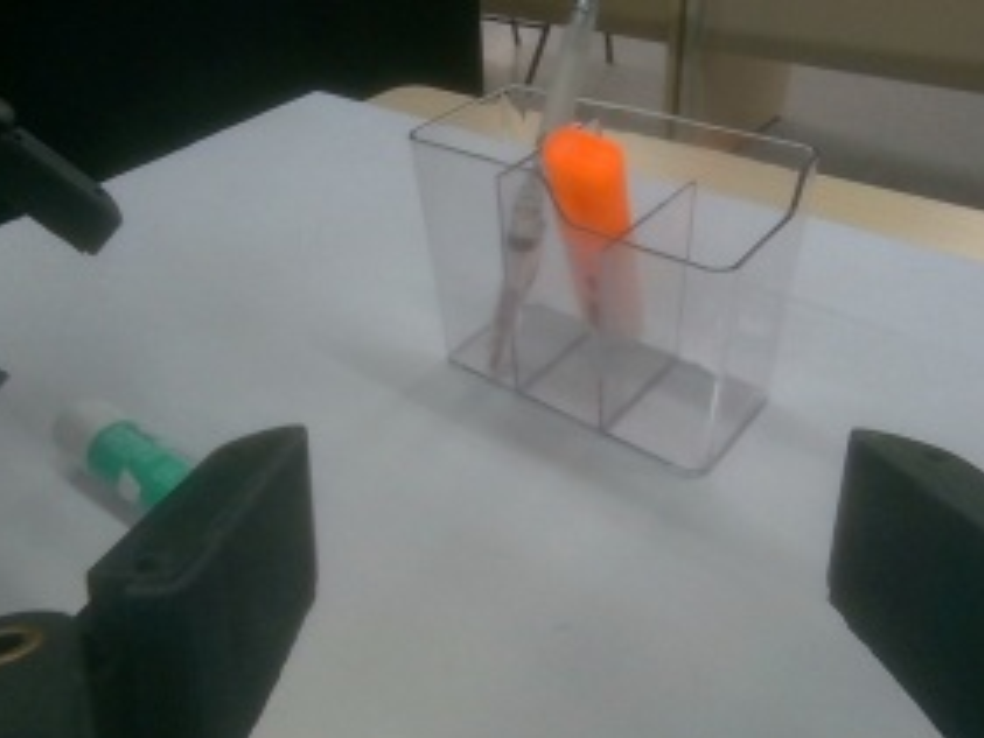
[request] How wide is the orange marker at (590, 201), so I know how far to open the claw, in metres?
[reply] I'd estimate 0.022 m.
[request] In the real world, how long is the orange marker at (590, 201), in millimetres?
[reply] Somewhere around 65 mm.
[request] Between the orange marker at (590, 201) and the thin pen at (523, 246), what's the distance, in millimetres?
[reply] Just about 35 mm.
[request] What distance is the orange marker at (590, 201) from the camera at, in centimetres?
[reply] Roughly 23.3 cm.
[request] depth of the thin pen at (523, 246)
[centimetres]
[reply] Roughly 26.1 cm from the viewpoint.
